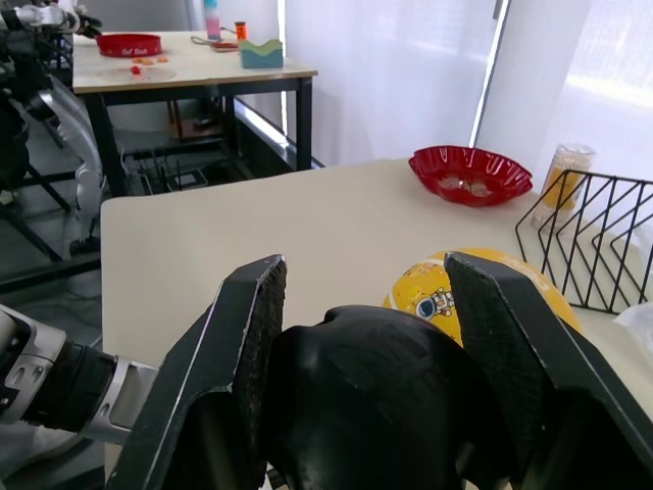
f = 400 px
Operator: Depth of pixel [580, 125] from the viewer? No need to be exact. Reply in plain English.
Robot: Pixel [580, 125] lies at roughly 82 centimetres from the camera.
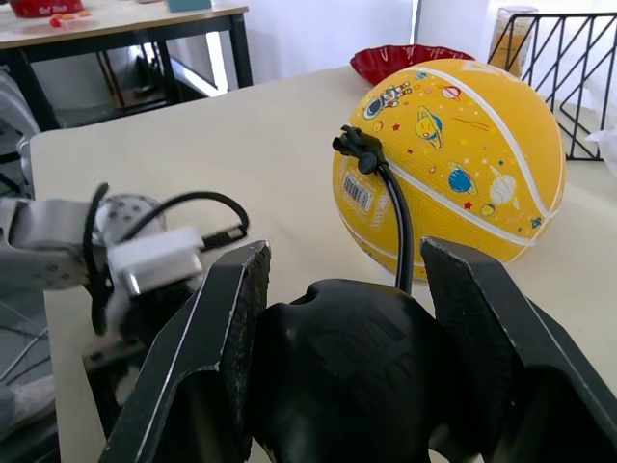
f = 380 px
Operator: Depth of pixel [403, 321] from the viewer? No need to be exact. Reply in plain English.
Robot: Pixel [403, 321] lies at roughly 7 centimetres from the camera.
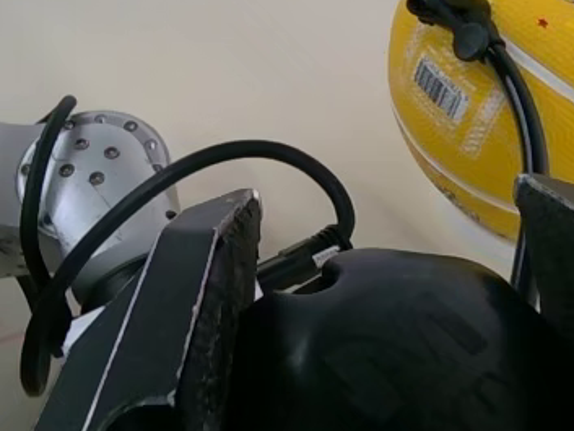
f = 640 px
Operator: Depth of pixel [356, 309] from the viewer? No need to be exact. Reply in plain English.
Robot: Pixel [356, 309] lies at roughly 7 centimetres from the camera.
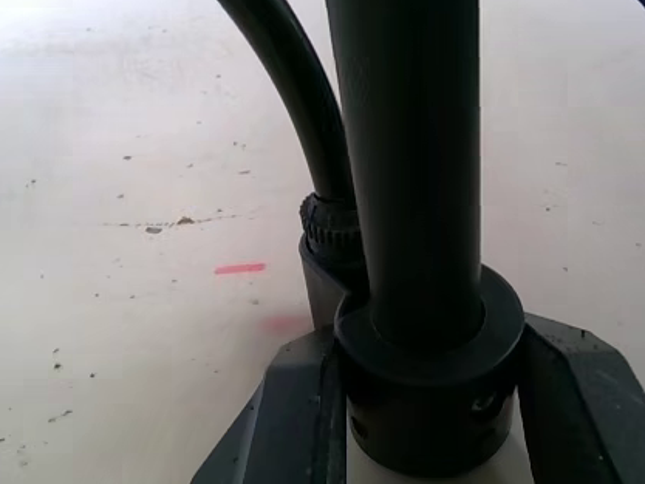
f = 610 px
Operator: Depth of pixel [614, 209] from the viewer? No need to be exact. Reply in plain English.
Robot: Pixel [614, 209] lies at roughly 14 centimetres from the camera.
